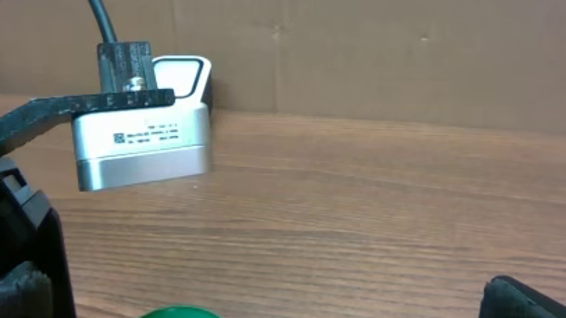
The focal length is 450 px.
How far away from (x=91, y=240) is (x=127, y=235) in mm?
32

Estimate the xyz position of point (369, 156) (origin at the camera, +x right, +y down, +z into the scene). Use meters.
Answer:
(0.101, -0.004, 0.535)

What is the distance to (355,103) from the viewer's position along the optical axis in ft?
2.04

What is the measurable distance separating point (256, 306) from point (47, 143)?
0.40 meters

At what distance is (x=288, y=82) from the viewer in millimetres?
630

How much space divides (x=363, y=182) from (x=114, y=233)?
0.26 metres

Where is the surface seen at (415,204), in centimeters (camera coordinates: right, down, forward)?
(12.8, 4.4, 44.8)

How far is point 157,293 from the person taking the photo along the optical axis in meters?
0.35

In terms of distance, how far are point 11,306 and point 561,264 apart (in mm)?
401

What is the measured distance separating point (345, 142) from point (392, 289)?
0.25m

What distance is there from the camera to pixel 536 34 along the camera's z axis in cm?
52.8

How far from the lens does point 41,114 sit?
0.429 ft

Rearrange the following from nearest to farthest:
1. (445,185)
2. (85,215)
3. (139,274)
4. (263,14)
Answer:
(139,274), (85,215), (445,185), (263,14)

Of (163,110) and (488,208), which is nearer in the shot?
(163,110)

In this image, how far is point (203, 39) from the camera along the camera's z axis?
632 millimetres

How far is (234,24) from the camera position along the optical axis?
0.61 m

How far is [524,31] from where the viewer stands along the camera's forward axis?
52.9 cm

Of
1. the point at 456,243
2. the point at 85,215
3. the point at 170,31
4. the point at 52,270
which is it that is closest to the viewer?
the point at 52,270

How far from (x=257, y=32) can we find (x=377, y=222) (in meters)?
0.32

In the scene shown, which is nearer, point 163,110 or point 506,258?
point 163,110

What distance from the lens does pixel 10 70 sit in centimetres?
75.1

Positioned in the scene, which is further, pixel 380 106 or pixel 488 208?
pixel 380 106

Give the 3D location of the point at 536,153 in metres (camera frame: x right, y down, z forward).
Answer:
(0.295, -0.007, 0.535)
